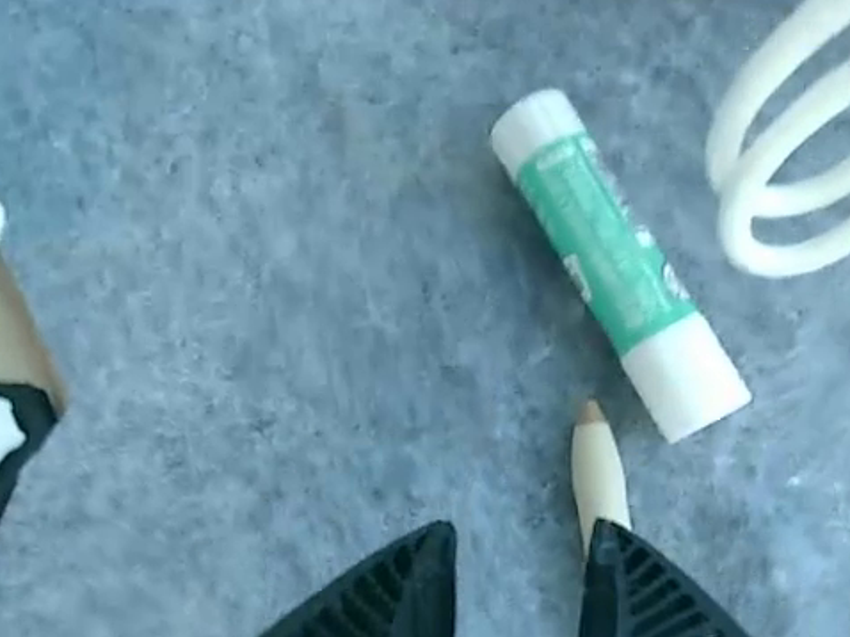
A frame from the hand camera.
object length the glue stick seen at (x=616, y=264): 8.0 cm
true width of the glue stick seen at (x=616, y=264): 1.9 cm
the pencil seen at (x=598, y=477) camera range: 16.7 cm
